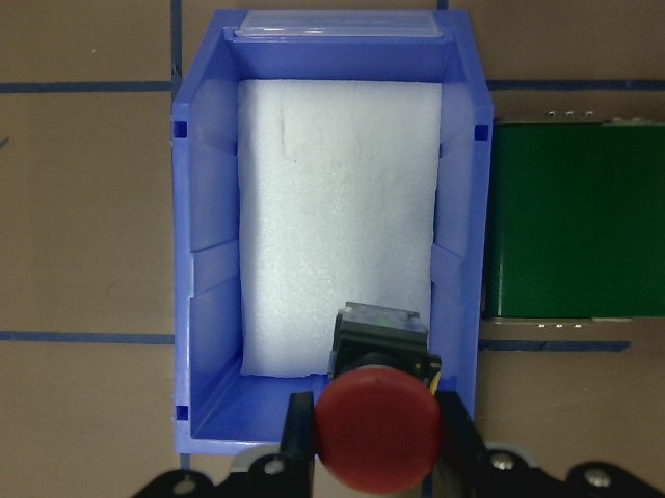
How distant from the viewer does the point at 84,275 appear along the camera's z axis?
1.511ft

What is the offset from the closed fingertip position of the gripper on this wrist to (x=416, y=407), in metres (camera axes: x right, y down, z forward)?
(0.011, -0.013, -0.023)

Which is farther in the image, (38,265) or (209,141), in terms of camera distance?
(38,265)

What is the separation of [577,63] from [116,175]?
16.90 inches

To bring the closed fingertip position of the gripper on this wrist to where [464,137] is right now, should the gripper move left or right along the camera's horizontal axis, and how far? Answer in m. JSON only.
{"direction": "right", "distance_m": 0.074}

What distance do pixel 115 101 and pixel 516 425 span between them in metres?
0.484

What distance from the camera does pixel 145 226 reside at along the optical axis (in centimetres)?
45.3

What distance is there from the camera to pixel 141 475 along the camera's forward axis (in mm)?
478

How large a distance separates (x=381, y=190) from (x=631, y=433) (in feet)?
1.094

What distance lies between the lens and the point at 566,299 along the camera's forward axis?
37.3 centimetres

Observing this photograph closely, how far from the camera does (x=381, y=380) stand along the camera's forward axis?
0.140 metres

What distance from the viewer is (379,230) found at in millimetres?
414

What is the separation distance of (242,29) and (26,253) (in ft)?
0.980

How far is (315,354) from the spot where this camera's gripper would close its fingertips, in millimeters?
270

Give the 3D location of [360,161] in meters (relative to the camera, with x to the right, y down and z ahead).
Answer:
(0.021, -0.076, 0.409)

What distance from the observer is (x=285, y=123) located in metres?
0.410

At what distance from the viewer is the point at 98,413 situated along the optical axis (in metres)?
0.474

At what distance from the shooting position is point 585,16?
1.380 feet

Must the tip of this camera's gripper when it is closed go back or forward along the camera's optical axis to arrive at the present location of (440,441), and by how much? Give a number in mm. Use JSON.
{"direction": "back", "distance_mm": 18}

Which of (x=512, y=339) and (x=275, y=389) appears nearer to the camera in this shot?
(x=275, y=389)

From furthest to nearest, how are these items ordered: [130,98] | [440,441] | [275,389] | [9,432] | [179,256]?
[9,432] > [130,98] > [275,389] > [179,256] > [440,441]

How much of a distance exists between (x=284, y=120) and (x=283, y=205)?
0.237ft

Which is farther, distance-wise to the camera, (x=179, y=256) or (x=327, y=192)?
(x=327, y=192)

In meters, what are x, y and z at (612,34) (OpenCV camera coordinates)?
(0.244, -0.190, 0.421)

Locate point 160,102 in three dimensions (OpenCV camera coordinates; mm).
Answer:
(-160, -136, 441)

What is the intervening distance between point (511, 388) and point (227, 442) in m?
0.273

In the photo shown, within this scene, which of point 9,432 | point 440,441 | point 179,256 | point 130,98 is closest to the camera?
point 440,441
